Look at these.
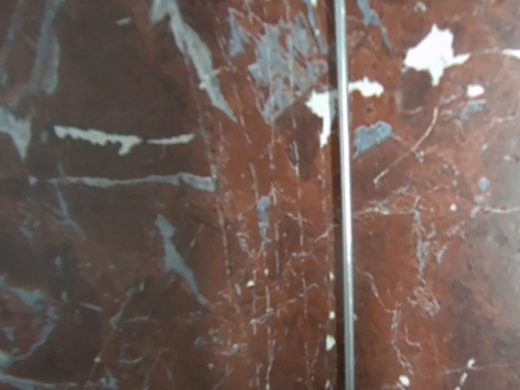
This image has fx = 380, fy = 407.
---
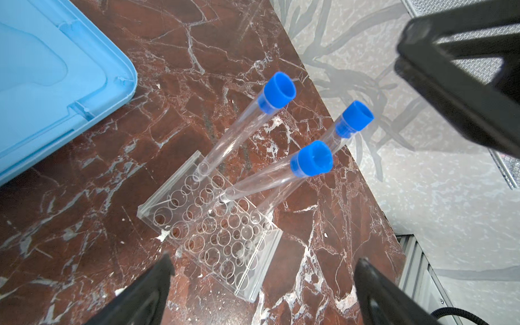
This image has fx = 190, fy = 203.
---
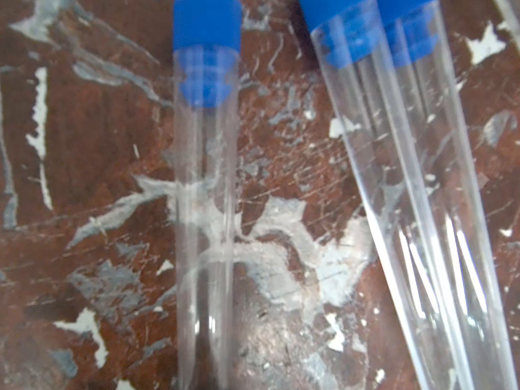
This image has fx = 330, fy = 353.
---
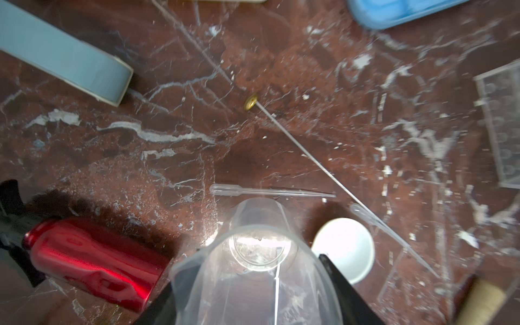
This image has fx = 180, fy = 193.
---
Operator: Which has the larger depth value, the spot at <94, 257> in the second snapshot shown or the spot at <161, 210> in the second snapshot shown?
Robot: The spot at <161, 210> in the second snapshot shown.
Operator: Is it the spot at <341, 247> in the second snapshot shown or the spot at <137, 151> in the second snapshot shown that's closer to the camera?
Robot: The spot at <137, 151> in the second snapshot shown.
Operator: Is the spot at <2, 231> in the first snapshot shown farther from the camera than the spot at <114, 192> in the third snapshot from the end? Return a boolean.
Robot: False
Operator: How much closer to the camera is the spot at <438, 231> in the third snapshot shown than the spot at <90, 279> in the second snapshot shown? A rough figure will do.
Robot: 44 millimeters.
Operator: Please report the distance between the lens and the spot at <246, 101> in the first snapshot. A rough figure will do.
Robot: Approximately 87 millimeters.
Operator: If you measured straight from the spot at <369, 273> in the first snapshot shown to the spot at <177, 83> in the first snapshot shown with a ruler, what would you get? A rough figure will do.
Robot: Approximately 58 millimeters.
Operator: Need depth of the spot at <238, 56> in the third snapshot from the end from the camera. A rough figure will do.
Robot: Approximately 337 millimeters.
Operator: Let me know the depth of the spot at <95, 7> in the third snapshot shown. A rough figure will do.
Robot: Approximately 77 millimeters.
